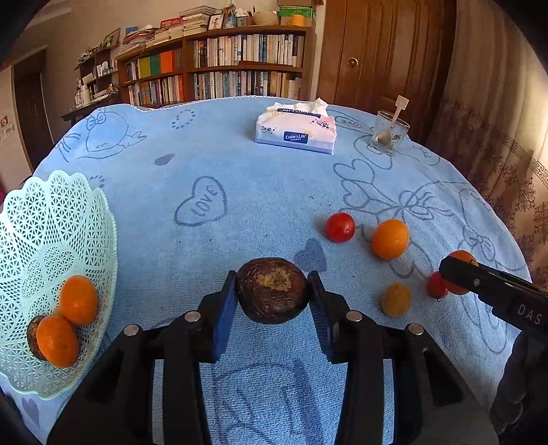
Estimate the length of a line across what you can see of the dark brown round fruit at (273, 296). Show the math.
Actual size ≈ 3.6 cm
Endpoints: (273, 257), (273, 324)
Size in the image = 324 - 257 = 67 px
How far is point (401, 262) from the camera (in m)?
0.183
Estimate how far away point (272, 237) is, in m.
0.196
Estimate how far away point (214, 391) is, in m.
0.100
